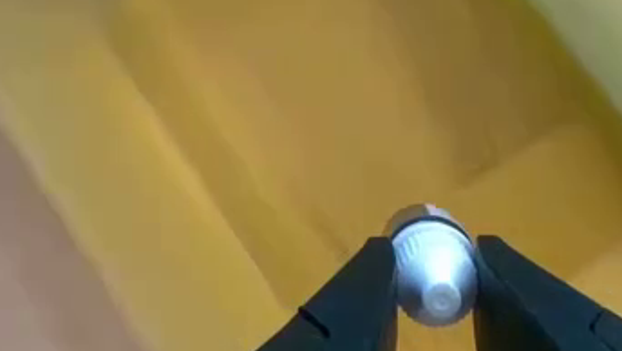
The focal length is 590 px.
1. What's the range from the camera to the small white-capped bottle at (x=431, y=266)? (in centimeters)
about 9.7 centimeters
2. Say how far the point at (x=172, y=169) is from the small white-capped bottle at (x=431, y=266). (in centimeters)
about 12.0 centimeters
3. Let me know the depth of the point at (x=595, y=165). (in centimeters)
about 16.9 centimeters
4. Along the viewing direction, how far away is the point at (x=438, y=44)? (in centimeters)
about 18.2 centimeters
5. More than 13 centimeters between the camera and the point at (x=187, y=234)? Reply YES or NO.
YES
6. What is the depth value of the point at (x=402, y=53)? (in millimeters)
about 185 millimeters
